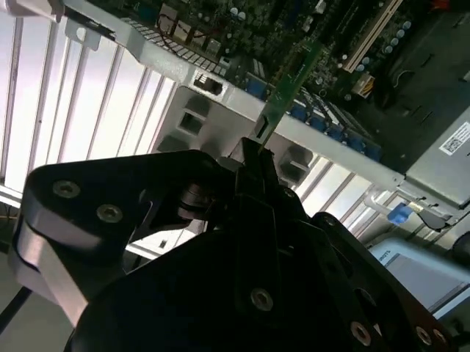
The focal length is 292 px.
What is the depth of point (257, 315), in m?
0.061
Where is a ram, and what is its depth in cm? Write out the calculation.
Pixel: (294, 77)
Edge pixels: (277, 85), (296, 96)
Apparent span = √((296 - 277)² + (96 - 85)²) = 22 px
True span ≈ 1.2 cm
Depth = focal length × true span / apparent span = 292 × 1.2 / 22 = 15.9 cm
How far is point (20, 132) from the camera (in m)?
0.421
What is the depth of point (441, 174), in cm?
23.5
